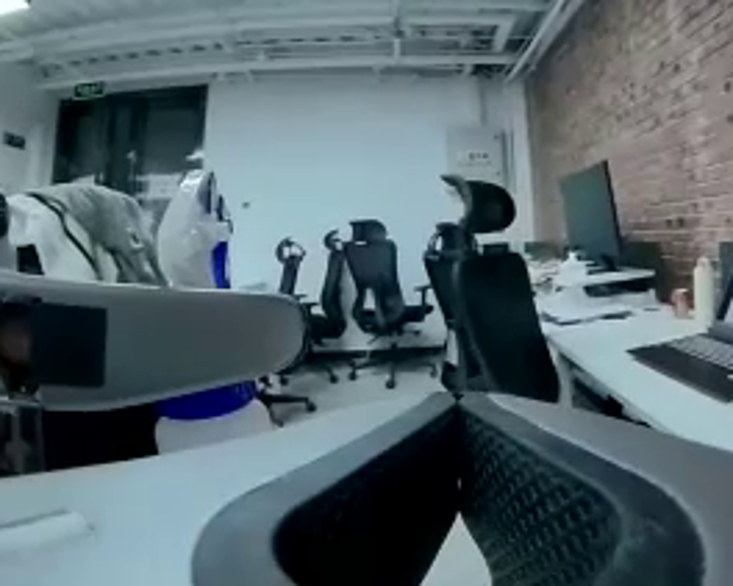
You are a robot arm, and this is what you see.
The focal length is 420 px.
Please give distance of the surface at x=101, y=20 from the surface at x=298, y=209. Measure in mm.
2122 mm.
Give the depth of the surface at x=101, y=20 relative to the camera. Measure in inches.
100.7 in.
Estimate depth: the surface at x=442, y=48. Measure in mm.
2890 mm.
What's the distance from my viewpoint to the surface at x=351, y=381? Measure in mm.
3041 mm.
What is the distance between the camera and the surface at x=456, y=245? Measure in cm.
178.5 cm.
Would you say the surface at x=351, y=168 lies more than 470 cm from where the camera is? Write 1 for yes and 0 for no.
0
